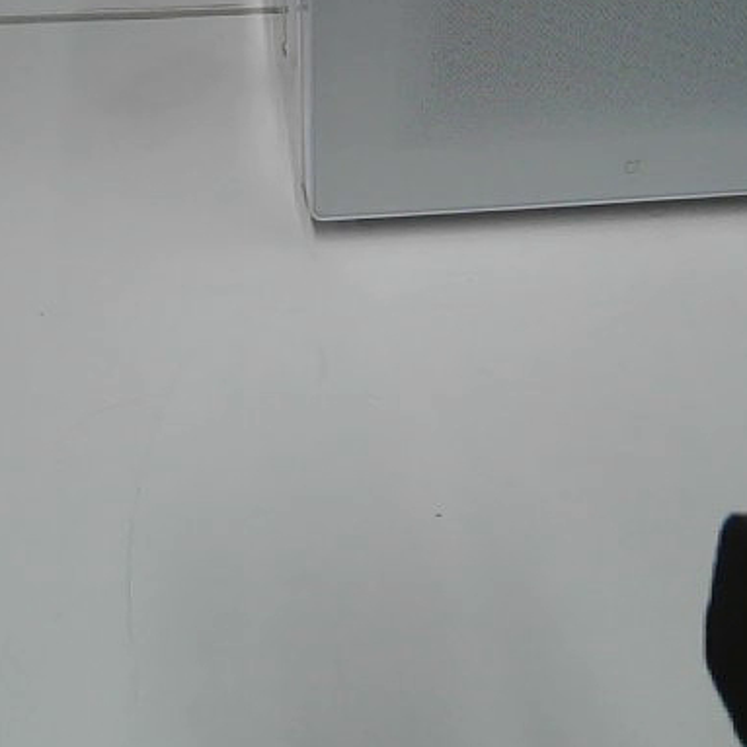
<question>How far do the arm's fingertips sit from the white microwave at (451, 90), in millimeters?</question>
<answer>about 405 mm</answer>
